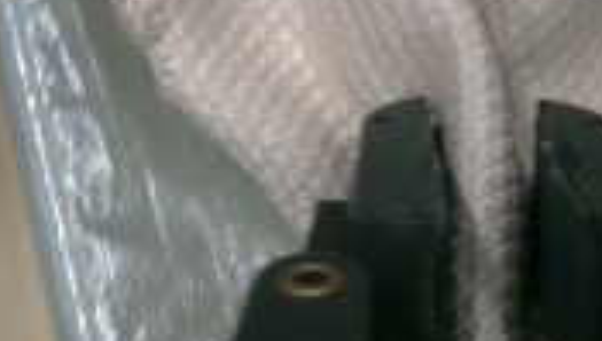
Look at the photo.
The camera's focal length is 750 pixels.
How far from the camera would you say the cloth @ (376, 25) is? approx. 15.5 centimeters
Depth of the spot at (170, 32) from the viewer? approx. 16.7 centimeters
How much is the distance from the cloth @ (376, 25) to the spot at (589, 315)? approx. 9.0 centimeters
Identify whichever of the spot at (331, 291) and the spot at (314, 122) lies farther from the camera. the spot at (314, 122)
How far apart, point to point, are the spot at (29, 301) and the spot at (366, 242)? approx. 26.2 centimeters
